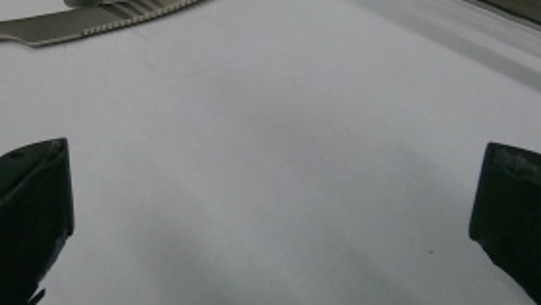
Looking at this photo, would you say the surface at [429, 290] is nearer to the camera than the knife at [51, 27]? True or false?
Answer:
true
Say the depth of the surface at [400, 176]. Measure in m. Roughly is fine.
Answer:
The camera is 0.14 m from the surface at [400, 176].
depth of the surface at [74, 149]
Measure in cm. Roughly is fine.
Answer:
It's roughly 15 cm from the lens.
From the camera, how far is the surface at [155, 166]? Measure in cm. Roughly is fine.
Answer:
It's 15 cm away.
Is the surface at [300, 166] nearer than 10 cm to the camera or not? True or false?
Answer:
false
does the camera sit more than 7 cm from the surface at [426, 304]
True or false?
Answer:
true
